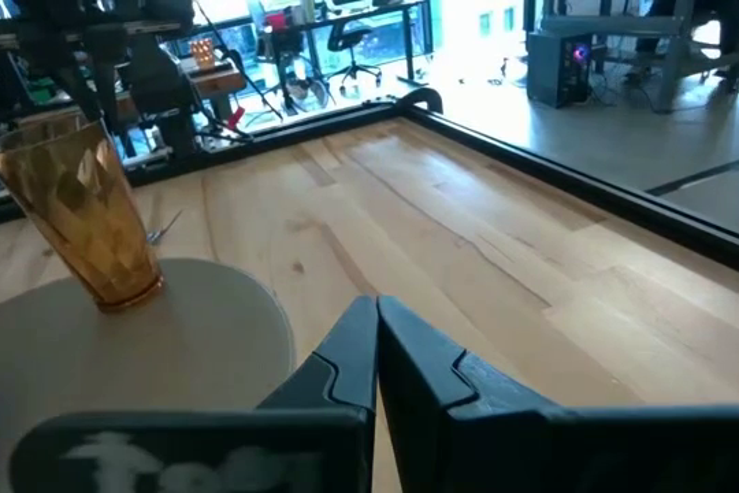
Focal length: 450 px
From the viewpoint of someone looking back toward the camera, is the amber cup on their left or right?
=> Right
Measuring sideways from the amber cup, which edge of the frame, right or left, could a ruler reach only in the longest distance?
=> Right
